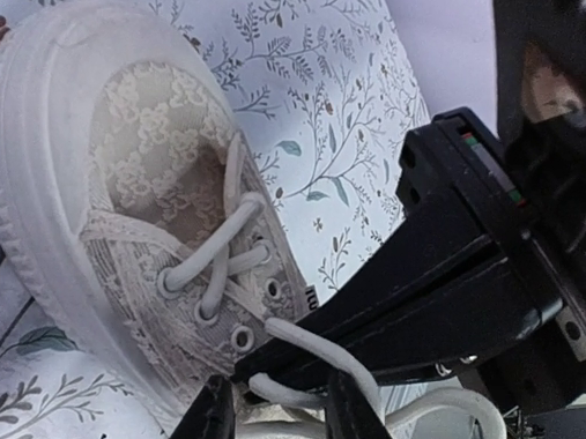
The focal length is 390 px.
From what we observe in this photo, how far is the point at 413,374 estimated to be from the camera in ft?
0.400

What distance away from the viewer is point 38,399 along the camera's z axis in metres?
0.107

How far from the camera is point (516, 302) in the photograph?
8.6 centimetres

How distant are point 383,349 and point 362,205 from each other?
24.1 cm

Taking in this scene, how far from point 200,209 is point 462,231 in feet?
0.295

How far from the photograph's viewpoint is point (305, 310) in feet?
0.485

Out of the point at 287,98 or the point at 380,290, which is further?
the point at 287,98

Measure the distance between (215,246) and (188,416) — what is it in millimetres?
52

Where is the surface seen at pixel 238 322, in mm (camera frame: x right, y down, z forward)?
(-17, 32, 118)

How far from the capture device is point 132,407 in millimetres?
137

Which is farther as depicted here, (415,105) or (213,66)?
(415,105)

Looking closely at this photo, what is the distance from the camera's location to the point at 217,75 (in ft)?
0.664

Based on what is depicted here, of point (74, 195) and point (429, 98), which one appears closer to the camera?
point (74, 195)

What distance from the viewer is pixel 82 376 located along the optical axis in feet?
0.404

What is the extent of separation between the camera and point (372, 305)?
97 mm

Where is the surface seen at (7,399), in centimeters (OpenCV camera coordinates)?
(-9.3, 6.2, 9.8)

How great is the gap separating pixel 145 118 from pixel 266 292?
0.071m

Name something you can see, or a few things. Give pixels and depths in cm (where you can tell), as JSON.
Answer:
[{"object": "pale lace", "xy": [317, 352]}, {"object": "shoe", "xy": [145, 149], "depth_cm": 11.8}]
